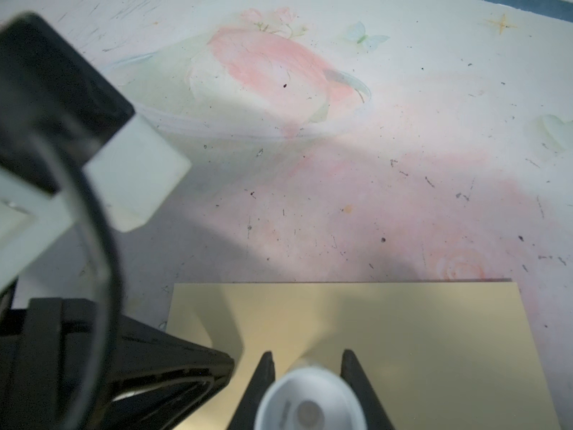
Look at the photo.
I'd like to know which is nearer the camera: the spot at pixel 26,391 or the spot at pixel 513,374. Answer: the spot at pixel 26,391
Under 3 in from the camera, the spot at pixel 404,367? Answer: no
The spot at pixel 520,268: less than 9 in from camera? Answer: yes
